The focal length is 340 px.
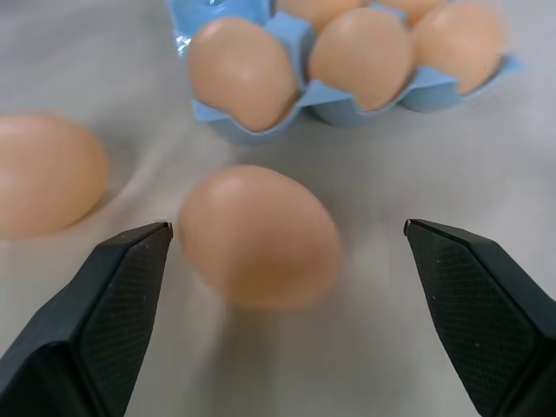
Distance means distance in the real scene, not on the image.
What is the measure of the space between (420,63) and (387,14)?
2.8 centimetres

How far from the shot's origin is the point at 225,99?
134mm

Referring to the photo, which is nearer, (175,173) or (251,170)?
(251,170)

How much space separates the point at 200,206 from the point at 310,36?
104mm

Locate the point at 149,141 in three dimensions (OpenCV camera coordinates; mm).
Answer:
(-57, -31, 158)

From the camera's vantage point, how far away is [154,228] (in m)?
0.09

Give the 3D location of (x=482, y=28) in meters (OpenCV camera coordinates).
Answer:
(0.088, -0.076, 0.143)

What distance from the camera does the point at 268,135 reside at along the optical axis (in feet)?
0.47

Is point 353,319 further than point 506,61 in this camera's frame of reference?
No

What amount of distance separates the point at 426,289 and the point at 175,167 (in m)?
0.11

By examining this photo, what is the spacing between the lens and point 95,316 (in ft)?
0.19

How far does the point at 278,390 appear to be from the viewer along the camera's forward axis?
0.10m

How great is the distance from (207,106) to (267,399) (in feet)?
0.35

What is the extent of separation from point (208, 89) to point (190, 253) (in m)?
0.07

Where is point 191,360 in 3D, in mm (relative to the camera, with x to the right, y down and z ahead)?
(-24, 45, 100)

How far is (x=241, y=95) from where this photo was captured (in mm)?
134

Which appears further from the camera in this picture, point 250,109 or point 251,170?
point 250,109

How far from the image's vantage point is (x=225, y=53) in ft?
0.42

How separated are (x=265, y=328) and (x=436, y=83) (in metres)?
0.12

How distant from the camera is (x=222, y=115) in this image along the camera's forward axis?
0.444 ft

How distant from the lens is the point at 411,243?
3.86 inches
